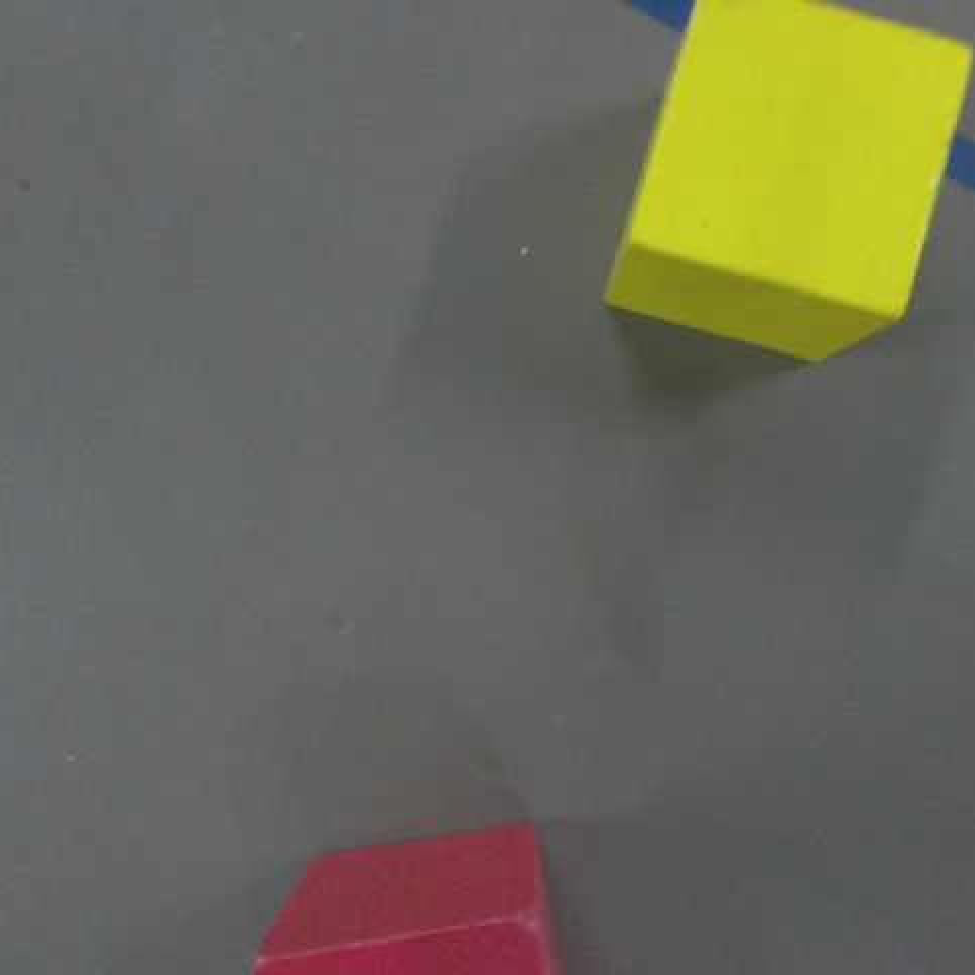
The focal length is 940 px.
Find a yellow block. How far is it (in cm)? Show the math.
Position in the image: (793, 173)
Edge pixels: (655, 136), (931, 213)
Size in pixels = sqrt((931 - 655)^2 + (213 - 136)^2) = 287 px
Actual size ≈ 4.8 cm
Distance = focal length * actual size / size in pixels = 940 * 4.8 / 287 = 15.7 cm
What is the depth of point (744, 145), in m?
0.162
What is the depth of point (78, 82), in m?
0.211
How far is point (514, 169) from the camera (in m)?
0.205
